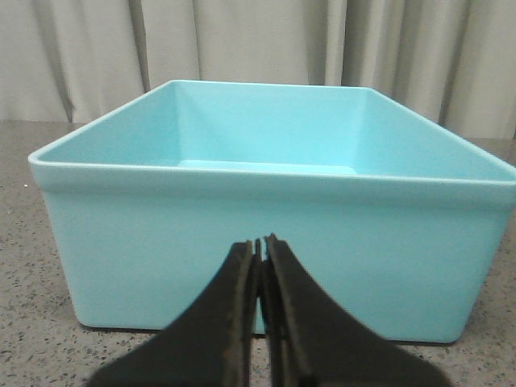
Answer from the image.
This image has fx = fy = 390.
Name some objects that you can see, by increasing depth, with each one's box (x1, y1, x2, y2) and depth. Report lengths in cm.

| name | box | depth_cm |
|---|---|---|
| light blue plastic bin | [29, 81, 516, 342] | 18.8 |
| white curtain | [0, 0, 516, 138] | 67.1 |

